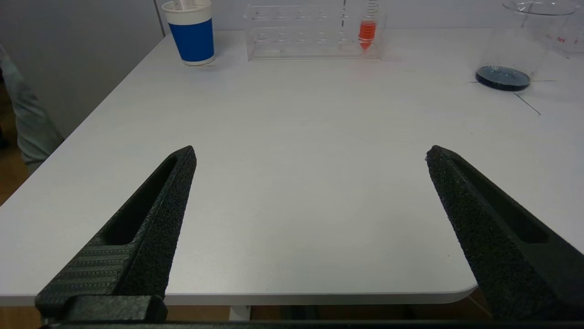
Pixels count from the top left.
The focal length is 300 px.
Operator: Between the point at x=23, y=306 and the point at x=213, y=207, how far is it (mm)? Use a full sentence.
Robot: The vector from the point at x=213, y=207 to the point at x=23, y=306 has a length of 158 mm.
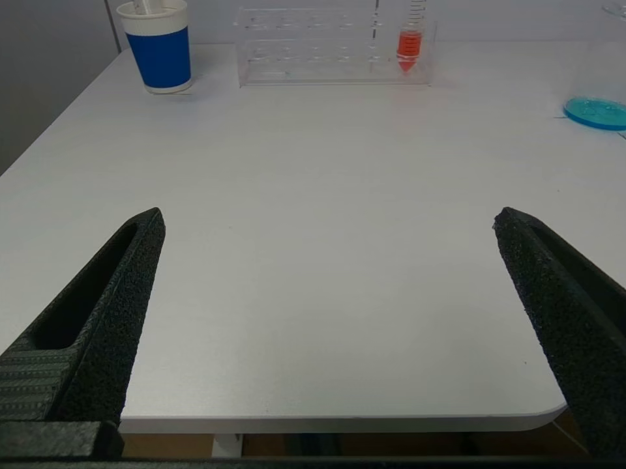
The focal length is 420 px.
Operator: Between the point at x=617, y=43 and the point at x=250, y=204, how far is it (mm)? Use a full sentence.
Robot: The vector from the point at x=250, y=204 to the point at x=617, y=43 has a length of 380 mm.
